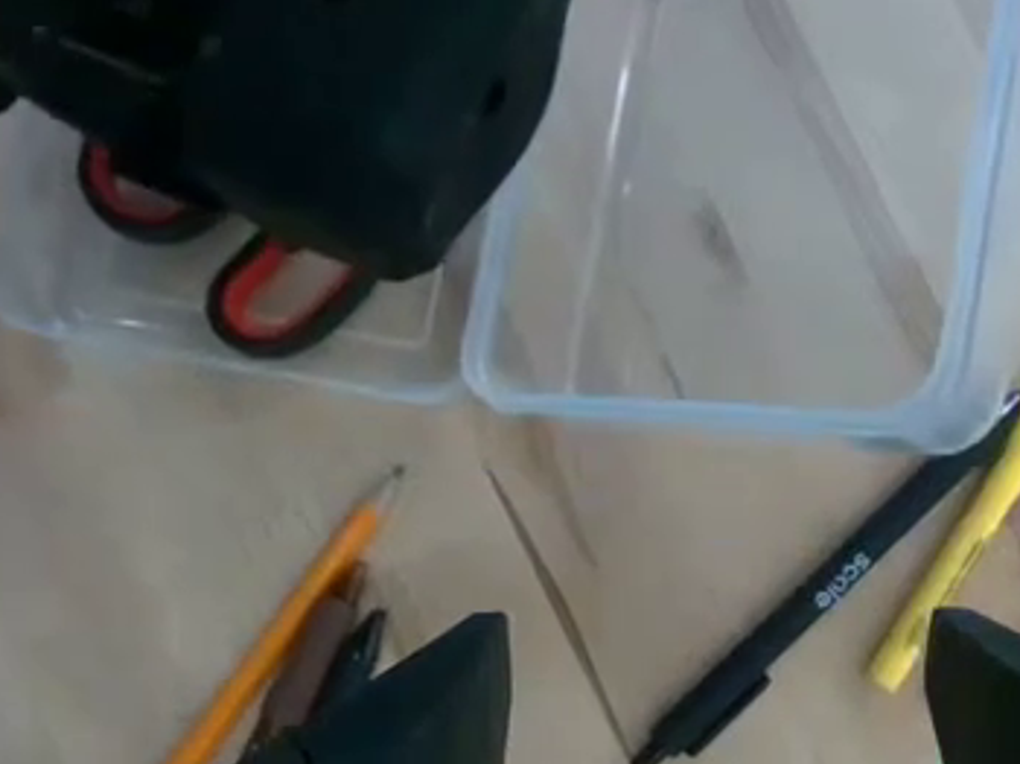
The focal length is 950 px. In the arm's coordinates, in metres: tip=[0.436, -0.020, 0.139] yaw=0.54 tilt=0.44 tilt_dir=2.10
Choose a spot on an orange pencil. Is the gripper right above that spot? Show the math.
Orange pencil: at (193, 753)
Spot straight below the gripper: (687, 617)
Offset right in the image ≈ -0.128 m
Offset up in the image ≈ -0.035 m
Image right, in the arm's axes = (cos(yaw), sin(yaw)) = (cos(0.54), sin(0.54)) = (0.858, 0.514)
Image up, in the arm's axes = (-sin(yaw), cos(yaw)) = (-0.514, 0.858)
Move = offset right × image right + offset up × image up = -0.128 × (0.858, 0.514) + (-0.035) × (-0.514, 0.858) = (-0.092, -0.096) m
Goal = tip + move = (0.436, -0.020) + (-0.092, -0.096) = (0.344, -0.116) m
Length of the move = √((-0.092)² + (-0.096)²) = 0.133 m
Lined up (within 0.02 m)? 0.133 ≥ 0.02, so no
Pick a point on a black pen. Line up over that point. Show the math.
Black pen: at (735, 680)
Spot straight below the gripper: (687, 617)
Offset right in the image ≈ 0.014 m
Offset up in the image ≈ -0.016 m
Image right, in the arm's axes = (cos(yaw), sin(yaw)) = (cos(0.54), sin(0.54)) = (0.858, 0.514)
Image up, in the arm's axes = (-sin(yaw), cos(yaw)) = (-0.514, 0.858)
Move = offset right × image right + offset up × image up = 0.014 × (0.858, 0.514) + (-0.016) × (-0.514, 0.858) = (0.020, -0.007) m
Goal = tip + move = (0.436, -0.020) + (0.020, -0.007) = (0.456, -0.027) m
Length of the move = √(0.020² + (-0.007)²) = 0.021 m
Lined up already (within 0.02 m)? 0.021 ≥ 0.02, so no
